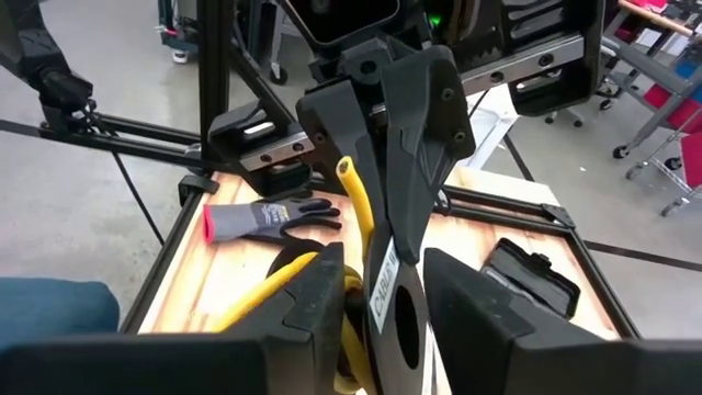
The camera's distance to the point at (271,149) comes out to 19.3 cm.
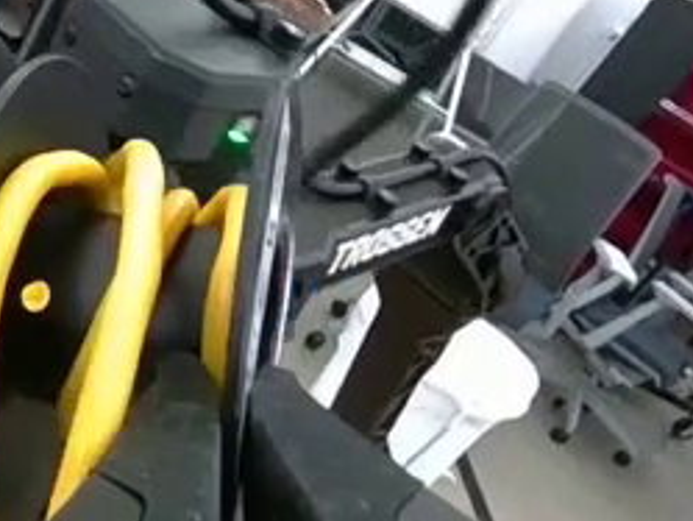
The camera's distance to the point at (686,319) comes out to 404.1 cm.
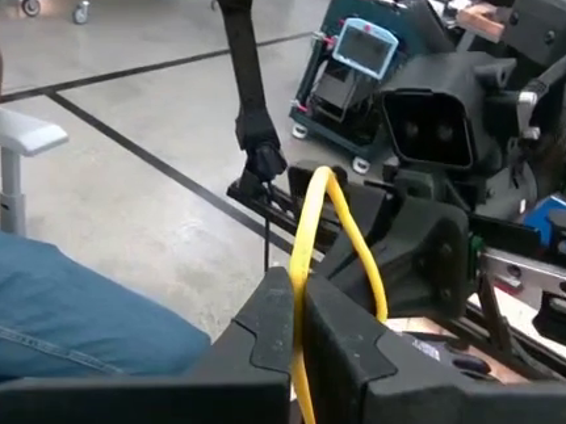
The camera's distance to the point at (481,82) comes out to 18.9 cm.
